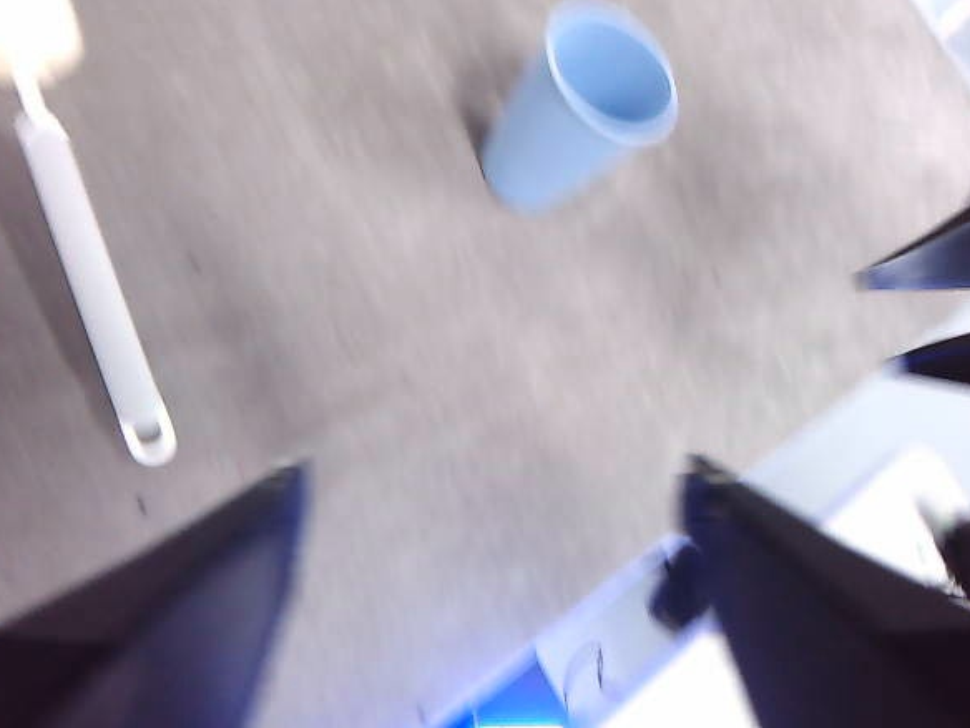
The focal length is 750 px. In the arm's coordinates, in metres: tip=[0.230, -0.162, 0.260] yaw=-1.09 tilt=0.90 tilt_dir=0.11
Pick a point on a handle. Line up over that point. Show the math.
Handle: pixel (142, 413)
Spot straight below the gripper: (261, 637)
Gap right in the picture ≈ -0.065 m
Gap up in the picture ≈ 0.090 m
Picture right, in the arm's axes = (cos(yaw), sin(yaw)) = (cos(-1.09), sin(-1.09)) = (0.462, -0.887)
Picture up, in the arm's axes = (-sin(yaw), cos(yaw)) = (0.887, 0.462)
Move = gap right × picture right + gap up × picture up = -0.065 × (0.462, -0.887) + 0.090 × (0.887, 0.462) = (0.050, 0.099) m
Goal = tip + move = (0.230, -0.162) + (0.050, 0.099) = (0.280, -0.063) m
Length of the move = √(0.050² + 0.099²) = 0.111 m
Lined up before the move (within 0.02 m)? 0.111 ≥ 0.02, so no
